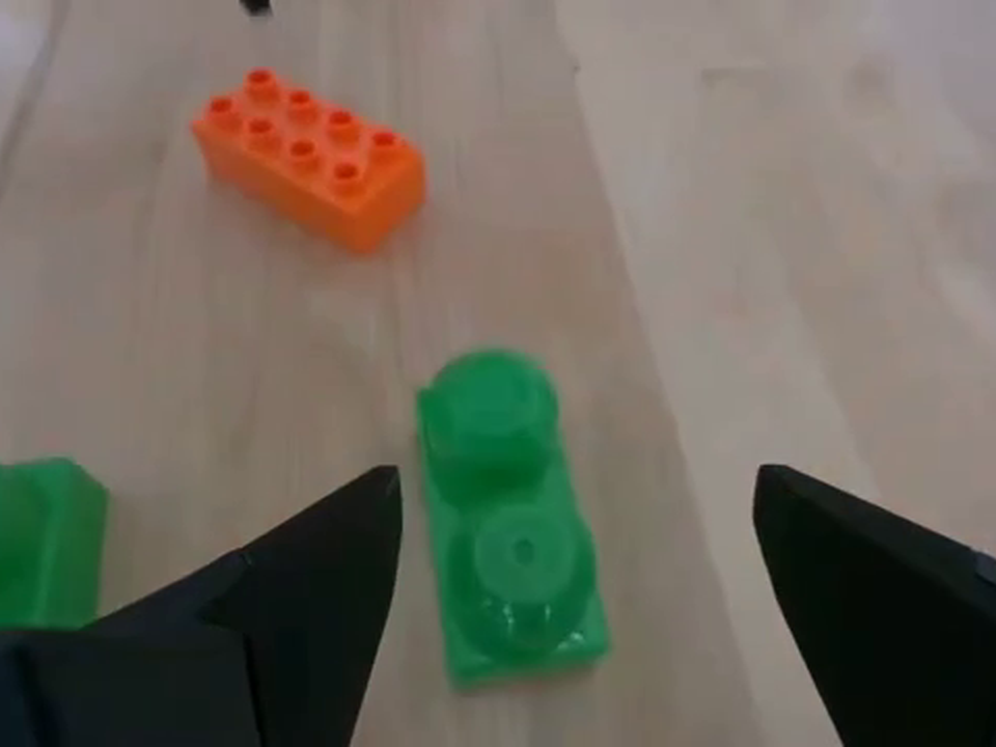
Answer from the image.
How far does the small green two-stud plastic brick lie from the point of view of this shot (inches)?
5 inches
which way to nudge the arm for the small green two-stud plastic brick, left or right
Left
